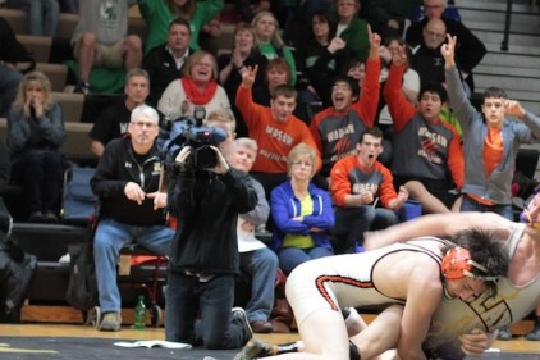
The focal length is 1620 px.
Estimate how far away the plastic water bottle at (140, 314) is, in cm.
1077.3
